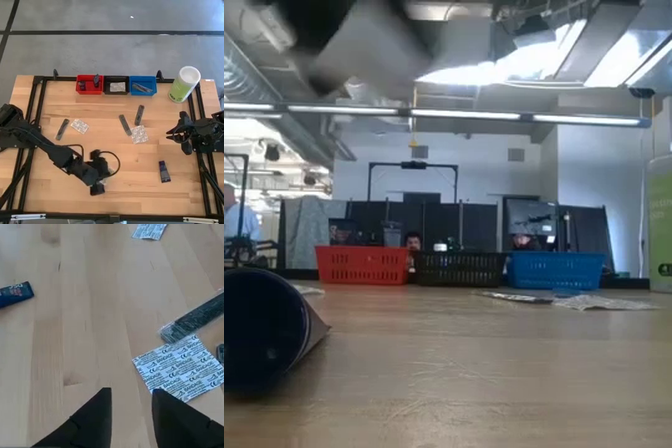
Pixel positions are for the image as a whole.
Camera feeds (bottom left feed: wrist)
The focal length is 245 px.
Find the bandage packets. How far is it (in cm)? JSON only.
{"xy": [180, 368], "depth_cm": 30.1}
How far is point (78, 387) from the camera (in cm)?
31.2
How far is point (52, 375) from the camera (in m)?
0.328
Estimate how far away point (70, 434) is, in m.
0.065
